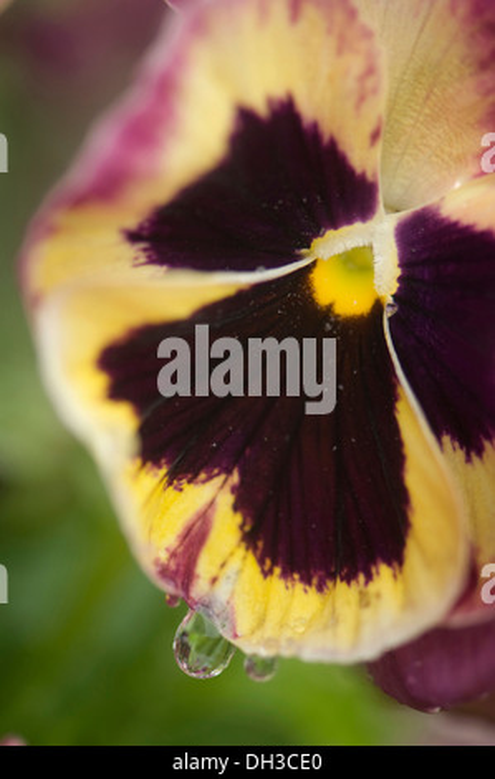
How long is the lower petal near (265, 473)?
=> 1.4 in.
